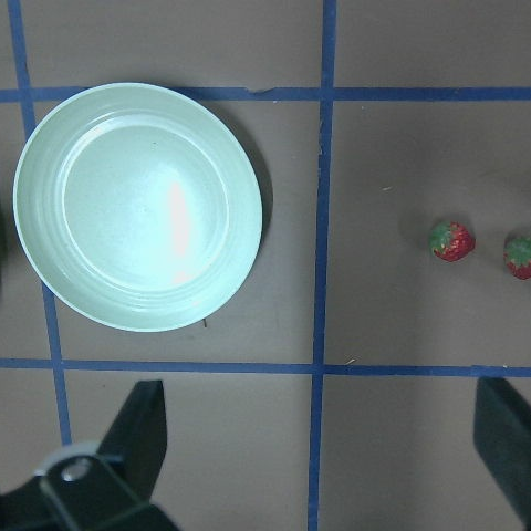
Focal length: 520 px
> gripper has to go right for the small red strawberry at (451, 240)? Return JSON.
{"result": true}
> What's the depth to the small red strawberry at (451, 240)? Report lengths in inches. Roughly is fine. Return JSON.
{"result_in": 16}
